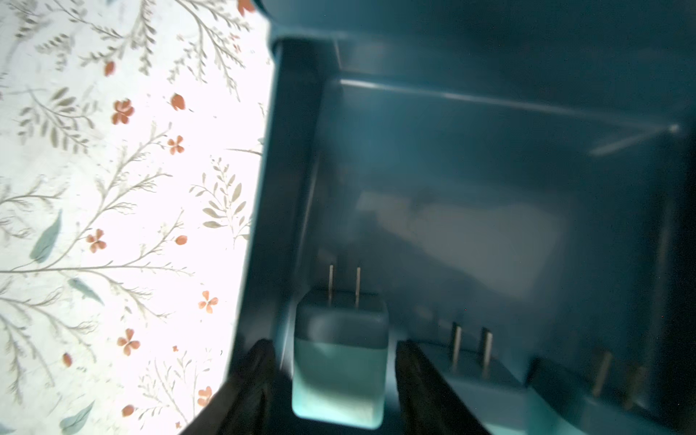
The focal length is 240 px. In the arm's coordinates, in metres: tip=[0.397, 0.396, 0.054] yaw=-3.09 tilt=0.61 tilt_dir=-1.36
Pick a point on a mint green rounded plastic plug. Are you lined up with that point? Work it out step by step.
Mint green rounded plastic plug: at (339, 368)
Going straight down, the gripper lands at: (341, 350)
Offset right in the picture ≈ -0.001 m
Offset up in the picture ≈ -0.007 m
Picture right, in the arm's axes = (cos(yaw), sin(yaw)) = (cos(-3.09), sin(-3.09)) = (-0.999, -0.052)
Picture up, in the arm's axes = (-sin(yaw), cos(yaw)) = (0.052, -0.999)
Move = offset right * picture right + offset up * picture up = -0.001 * (-0.999, -0.052) + (-0.007) * (0.052, -0.999) = (0.001, 0.007) m
Target = tip + move = (0.397, 0.396) + (0.001, 0.007) = (0.398, 0.403) m
Distance to move = sqrt(0.001^2 + 0.007^2) = 0.007 m
Lined up (within 0.02 m)? 0.007 < 0.02, so yes
